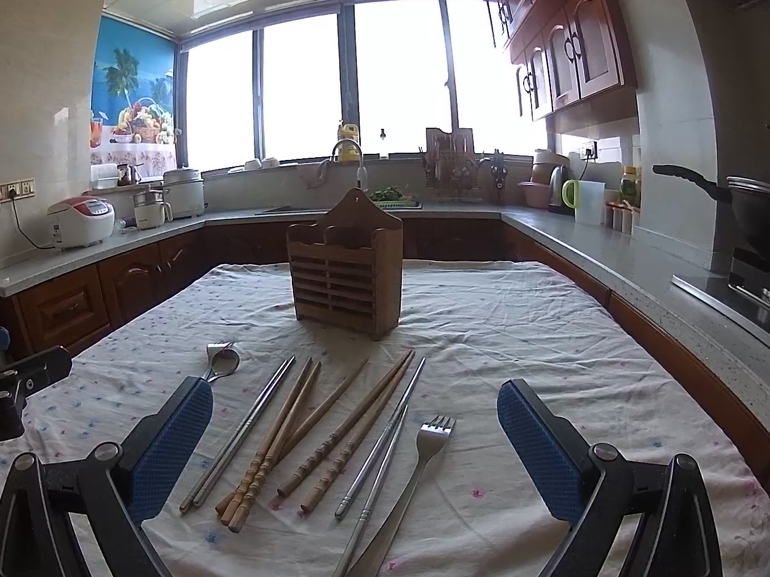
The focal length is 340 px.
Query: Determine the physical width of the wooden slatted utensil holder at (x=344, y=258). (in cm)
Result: 15.6 cm.
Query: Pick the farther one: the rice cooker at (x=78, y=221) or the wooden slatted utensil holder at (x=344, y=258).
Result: The rice cooker.
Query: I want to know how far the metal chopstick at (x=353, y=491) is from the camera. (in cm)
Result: 20.0 cm.
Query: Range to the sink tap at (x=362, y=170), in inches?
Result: 71.4 in.
